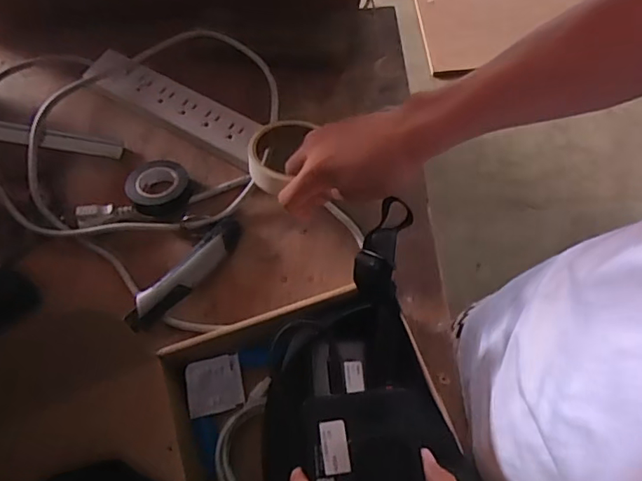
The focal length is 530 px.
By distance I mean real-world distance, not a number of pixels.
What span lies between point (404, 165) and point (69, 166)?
1.259ft

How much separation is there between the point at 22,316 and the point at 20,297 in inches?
0.76

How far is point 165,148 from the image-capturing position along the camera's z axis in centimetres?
61.9

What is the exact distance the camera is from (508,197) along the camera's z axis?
4.849ft

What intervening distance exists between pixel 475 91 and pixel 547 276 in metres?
0.15

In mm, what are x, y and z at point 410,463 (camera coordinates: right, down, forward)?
(58, 145, 342)

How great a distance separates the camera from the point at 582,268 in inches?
14.15

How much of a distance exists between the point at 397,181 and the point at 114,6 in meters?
0.49

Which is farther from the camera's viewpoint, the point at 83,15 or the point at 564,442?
the point at 83,15

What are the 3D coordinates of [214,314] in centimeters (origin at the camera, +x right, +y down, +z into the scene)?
(-10.6, 7.3, 53.4)

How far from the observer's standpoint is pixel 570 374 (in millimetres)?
330

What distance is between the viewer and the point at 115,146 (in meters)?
0.61

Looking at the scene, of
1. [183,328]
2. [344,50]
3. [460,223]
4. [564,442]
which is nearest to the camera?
[564,442]

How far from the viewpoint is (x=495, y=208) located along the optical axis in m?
1.47

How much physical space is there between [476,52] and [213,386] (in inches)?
63.20

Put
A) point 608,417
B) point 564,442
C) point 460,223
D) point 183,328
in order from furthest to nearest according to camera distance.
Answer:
point 460,223, point 183,328, point 564,442, point 608,417

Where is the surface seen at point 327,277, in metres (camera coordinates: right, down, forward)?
(0.007, 0.038, 0.549)

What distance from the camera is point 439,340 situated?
1.671 feet

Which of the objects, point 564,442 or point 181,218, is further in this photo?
point 181,218

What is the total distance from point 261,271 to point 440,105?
24.8cm

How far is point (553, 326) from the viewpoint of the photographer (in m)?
0.37

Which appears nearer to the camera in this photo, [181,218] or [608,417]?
[608,417]

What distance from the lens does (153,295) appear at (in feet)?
1.71
